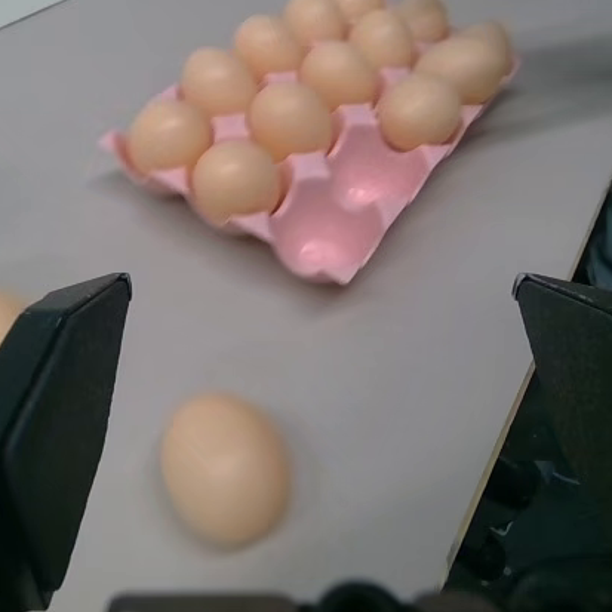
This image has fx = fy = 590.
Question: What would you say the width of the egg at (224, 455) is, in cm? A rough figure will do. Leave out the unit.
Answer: 4

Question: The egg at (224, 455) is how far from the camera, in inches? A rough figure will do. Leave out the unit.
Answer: 6

